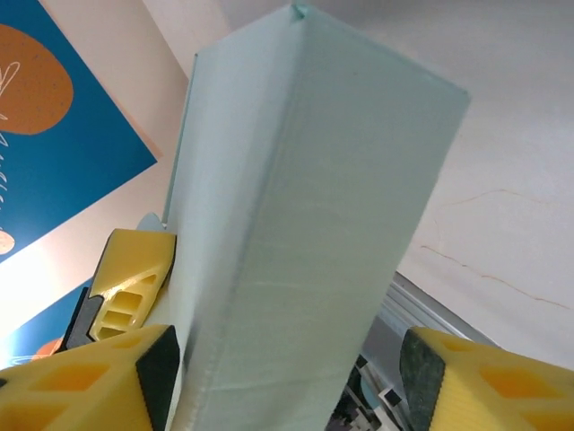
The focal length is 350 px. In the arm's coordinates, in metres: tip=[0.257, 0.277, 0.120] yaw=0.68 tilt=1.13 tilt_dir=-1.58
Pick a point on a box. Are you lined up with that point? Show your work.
Box: at (305, 233)
Where the gripper would land if lowered vertically: (559, 131)
Offset right in the picture: about -0.016 m
Offset up in the picture: about 0.030 m (as if seen from straight overhead; perspective puts the point's pixel below the landing spot)
Picture right, in the arm's axes = (cos(yaw), sin(yaw)) = (cos(0.68), sin(0.68)) = (0.778, 0.629)
Picture up, in the arm's axes = (-sin(yaw), cos(yaw)) = (-0.629, 0.778)
Move = offset right * picture right + offset up * picture up = -0.016 * (0.778, 0.629) + 0.030 * (-0.629, 0.778) = (-0.031, 0.013) m
Target = tip + move = (0.257, 0.277) + (-0.031, 0.013) = (0.226, 0.290) m
Distance to move = sqrt((-0.031)^2 + 0.013^2) = 0.034 m
Lined up (within 0.02 m)? 0.034 >= 0.02, so no
